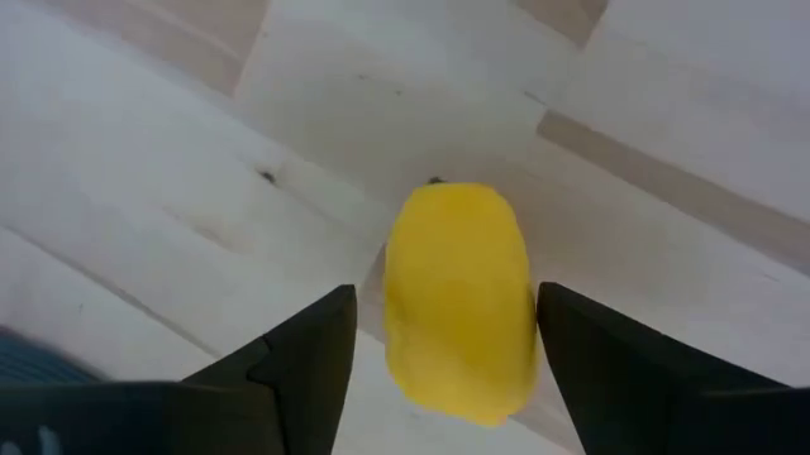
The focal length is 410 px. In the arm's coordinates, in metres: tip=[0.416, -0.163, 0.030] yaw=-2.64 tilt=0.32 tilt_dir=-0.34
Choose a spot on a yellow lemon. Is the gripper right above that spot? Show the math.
Yellow lemon: pixel (458, 273)
Spot straight below the gripper: (446, 303)
Offset right in the picture ≈ 0.002 m
Offset up in the picture ≈ 0.008 m
Picture right, in the arm's axes = (cos(yaw), sin(yaw)) = (cos(-2.64), sin(-2.64)) = (-0.877, -0.481)
Picture up, in the arm's axes = (-sin(yaw), cos(yaw)) = (0.481, -0.877)
Move = offset right · picture right + offset up · picture up = 0.002 · (-0.877, -0.481) + 0.008 · (0.481, -0.877) = (0.002, -0.008) m
New position = tip + move = (0.416, -0.163) + (0.002, -0.008) = (0.418, -0.171) m
Length of the move = √(0.002² + (-0.008)²) = 0.008 m
Lined up (within 0.02 m)? 0.008 < 0.02, so yes
